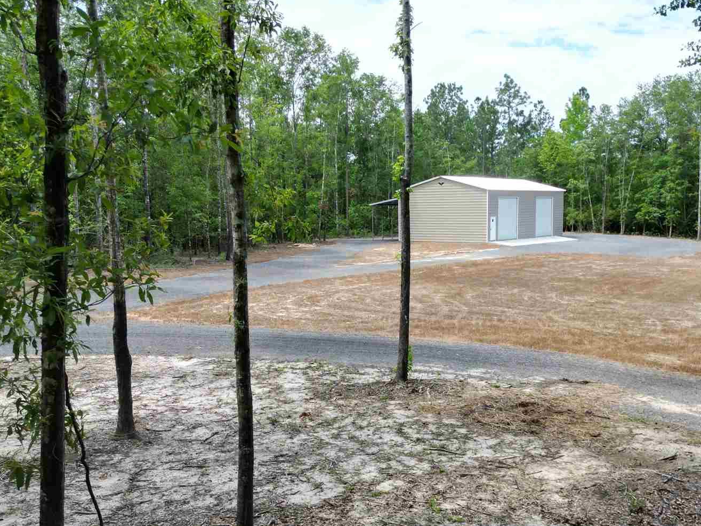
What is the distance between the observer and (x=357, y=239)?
4623 centimetres

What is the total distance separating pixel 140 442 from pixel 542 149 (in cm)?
5745

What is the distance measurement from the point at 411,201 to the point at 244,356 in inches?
1471

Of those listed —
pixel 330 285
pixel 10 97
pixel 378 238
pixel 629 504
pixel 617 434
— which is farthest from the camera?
pixel 378 238

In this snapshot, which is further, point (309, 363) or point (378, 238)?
point (378, 238)

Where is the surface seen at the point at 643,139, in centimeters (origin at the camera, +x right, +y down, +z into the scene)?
(2583, -1089, 5257)

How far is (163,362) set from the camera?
11.9 metres

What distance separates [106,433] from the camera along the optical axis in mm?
8145

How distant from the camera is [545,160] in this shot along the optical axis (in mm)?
57135

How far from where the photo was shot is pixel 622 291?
19914mm

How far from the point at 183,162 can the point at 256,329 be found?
55.5 feet

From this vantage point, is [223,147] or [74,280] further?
[223,147]

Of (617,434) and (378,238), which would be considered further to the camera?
(378,238)

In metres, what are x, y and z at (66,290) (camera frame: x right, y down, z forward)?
(-1.10, 0.11, 2.58)

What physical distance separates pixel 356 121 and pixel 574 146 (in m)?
22.3

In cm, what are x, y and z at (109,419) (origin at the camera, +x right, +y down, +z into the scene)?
(-321, 212, 866)

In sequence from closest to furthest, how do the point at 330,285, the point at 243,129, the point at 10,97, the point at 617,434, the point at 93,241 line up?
1. the point at 10,97
2. the point at 243,129
3. the point at 617,434
4. the point at 93,241
5. the point at 330,285

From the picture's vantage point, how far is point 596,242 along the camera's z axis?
127ft

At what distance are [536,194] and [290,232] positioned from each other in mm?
37129

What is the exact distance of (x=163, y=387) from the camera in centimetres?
1024

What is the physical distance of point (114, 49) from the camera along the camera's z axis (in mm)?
2511

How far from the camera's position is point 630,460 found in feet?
21.7

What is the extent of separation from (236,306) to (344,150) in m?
43.2
